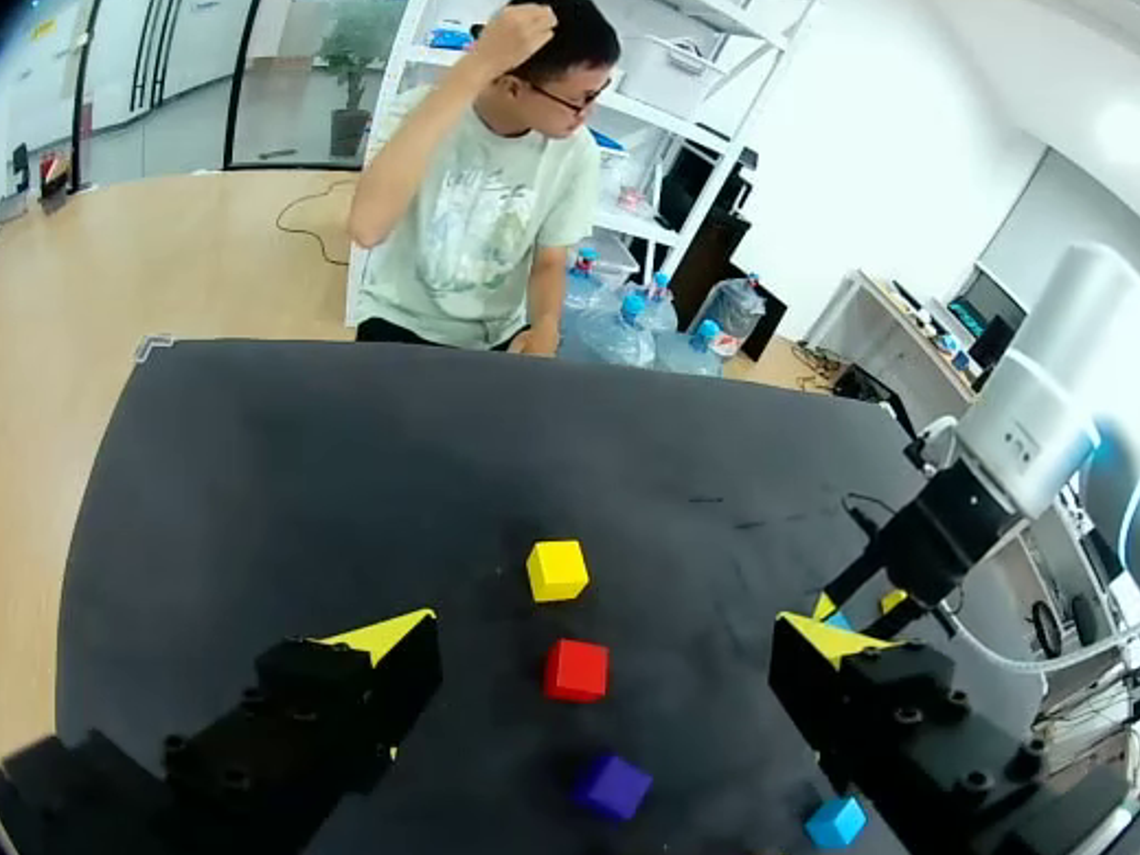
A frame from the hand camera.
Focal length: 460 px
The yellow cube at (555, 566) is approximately 3.7 centimetres in width.
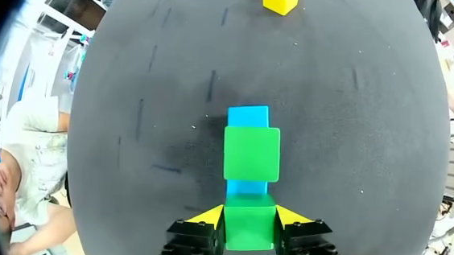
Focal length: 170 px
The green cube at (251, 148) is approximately 3.0 centimetres in width.
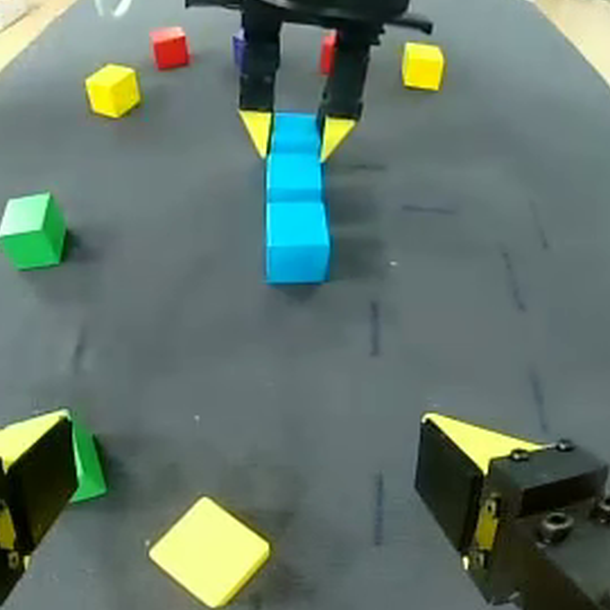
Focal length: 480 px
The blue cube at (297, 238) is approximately 2.9 centimetres in width.
